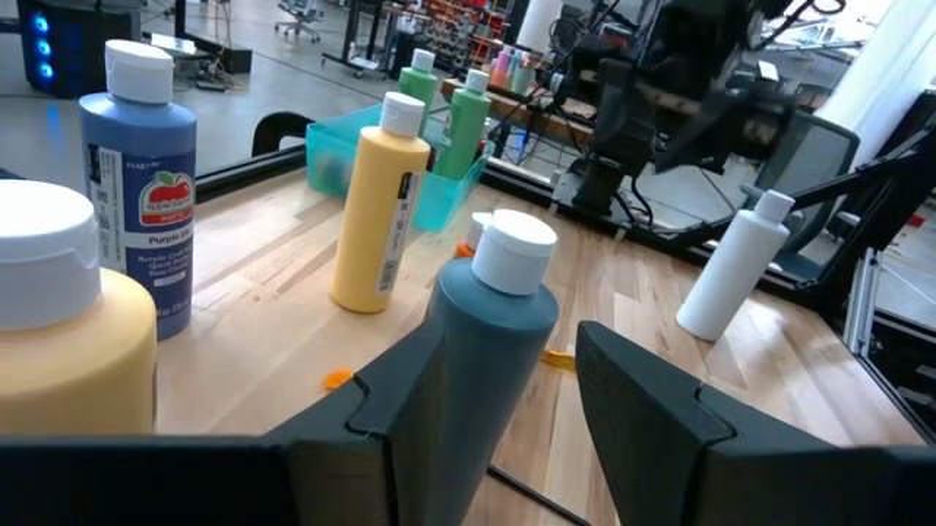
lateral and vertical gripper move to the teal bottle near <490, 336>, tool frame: Left: 0.004 m, down: 0.024 m.
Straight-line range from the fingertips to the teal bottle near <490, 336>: 0.056 m.
